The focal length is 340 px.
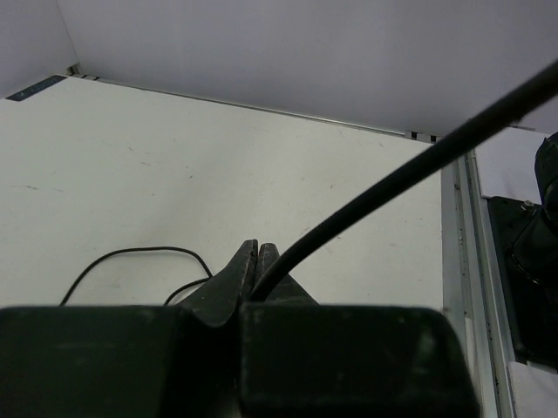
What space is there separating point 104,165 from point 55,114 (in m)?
0.181

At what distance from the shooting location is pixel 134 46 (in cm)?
62.9

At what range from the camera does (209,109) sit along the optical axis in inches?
21.91

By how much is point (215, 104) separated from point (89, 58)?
321mm

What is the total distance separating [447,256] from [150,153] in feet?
1.265

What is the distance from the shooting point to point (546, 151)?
0.885ft

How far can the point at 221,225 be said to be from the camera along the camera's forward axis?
370 millimetres

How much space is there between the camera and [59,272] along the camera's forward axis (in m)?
0.321

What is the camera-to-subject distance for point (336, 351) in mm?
32

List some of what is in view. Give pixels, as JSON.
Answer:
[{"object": "black cord", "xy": [392, 185]}]

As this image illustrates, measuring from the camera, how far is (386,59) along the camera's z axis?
0.515 metres

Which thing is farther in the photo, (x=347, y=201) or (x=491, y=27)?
(x=491, y=27)

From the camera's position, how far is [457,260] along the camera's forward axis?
353 mm

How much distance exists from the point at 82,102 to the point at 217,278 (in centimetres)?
58.6

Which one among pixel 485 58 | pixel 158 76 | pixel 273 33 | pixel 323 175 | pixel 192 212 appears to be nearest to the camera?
pixel 192 212

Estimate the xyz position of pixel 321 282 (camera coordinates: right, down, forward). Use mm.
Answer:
(46, 66, 320)

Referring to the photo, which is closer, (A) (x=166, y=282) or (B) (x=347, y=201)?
(A) (x=166, y=282)

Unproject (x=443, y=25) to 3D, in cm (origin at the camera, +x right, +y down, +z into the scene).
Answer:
(23.6, -25.8, 46.7)
